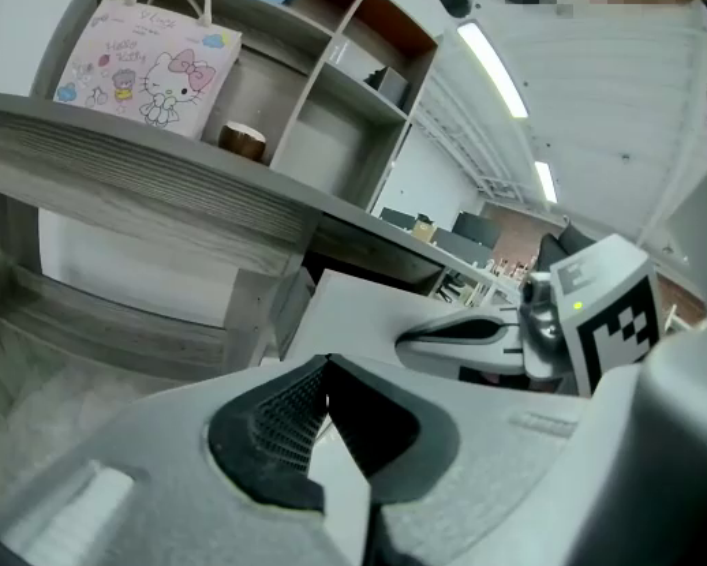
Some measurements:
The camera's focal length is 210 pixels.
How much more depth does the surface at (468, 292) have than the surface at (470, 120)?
~186 cm
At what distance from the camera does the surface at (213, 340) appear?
~45 cm
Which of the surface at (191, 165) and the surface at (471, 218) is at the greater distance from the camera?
The surface at (471, 218)
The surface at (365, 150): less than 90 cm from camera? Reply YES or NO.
YES
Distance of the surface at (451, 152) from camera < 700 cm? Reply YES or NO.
YES
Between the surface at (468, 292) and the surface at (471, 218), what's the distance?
~226 cm
